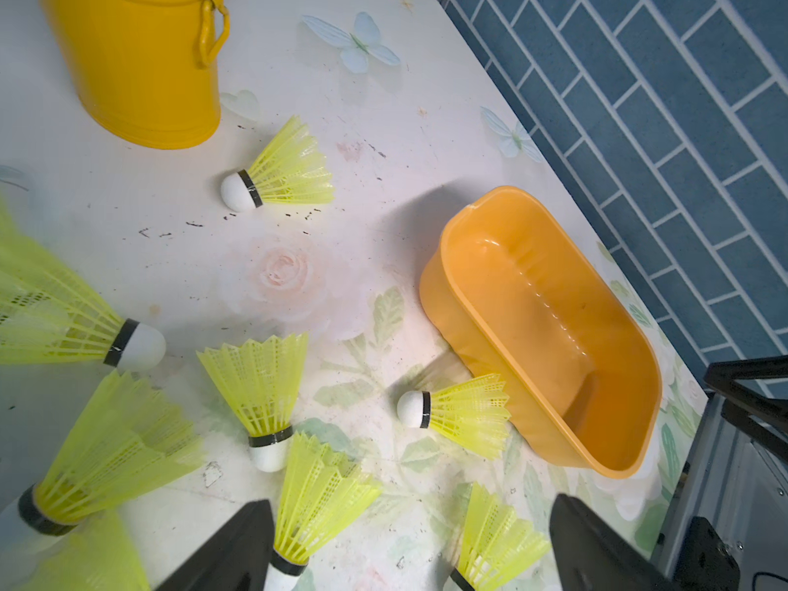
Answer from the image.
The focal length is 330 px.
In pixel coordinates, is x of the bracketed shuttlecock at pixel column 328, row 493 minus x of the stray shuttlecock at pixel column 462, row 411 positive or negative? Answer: negative
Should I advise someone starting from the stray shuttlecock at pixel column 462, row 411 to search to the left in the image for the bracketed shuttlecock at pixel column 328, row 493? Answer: yes
